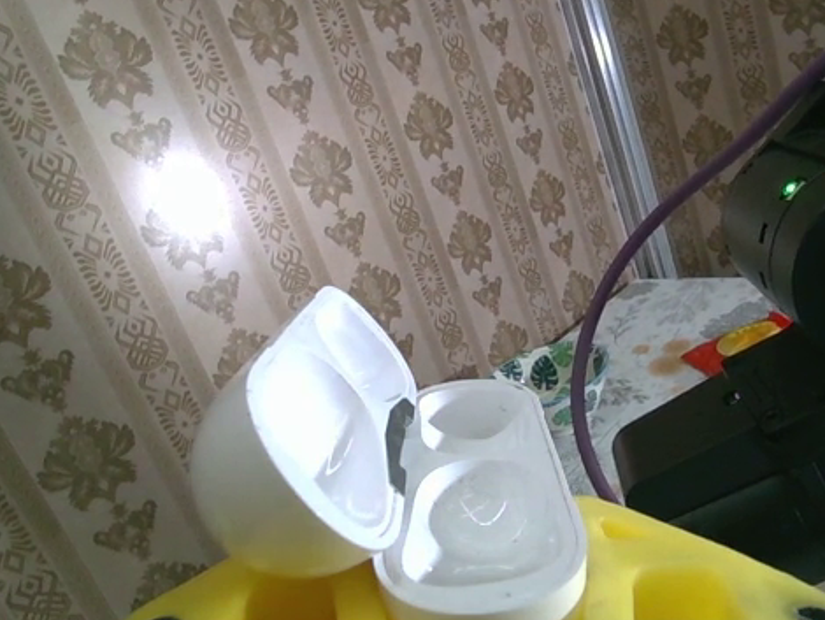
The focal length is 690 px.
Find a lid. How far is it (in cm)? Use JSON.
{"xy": [320, 417], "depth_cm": 7.0}
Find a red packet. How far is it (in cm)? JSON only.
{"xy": [706, 355], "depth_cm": 65.9}
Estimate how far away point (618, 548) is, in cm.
7.3
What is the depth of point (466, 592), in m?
0.06
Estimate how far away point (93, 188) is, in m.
0.52
